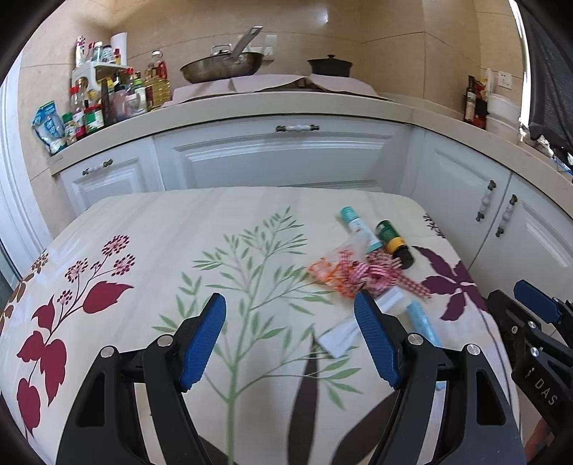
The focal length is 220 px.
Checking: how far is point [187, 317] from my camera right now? ~180 mm
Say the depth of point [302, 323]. ~179 mm
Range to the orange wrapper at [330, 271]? ~210 mm
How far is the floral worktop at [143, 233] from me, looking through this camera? ~291 mm
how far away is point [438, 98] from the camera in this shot ~598 mm
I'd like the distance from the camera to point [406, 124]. ~590 mm
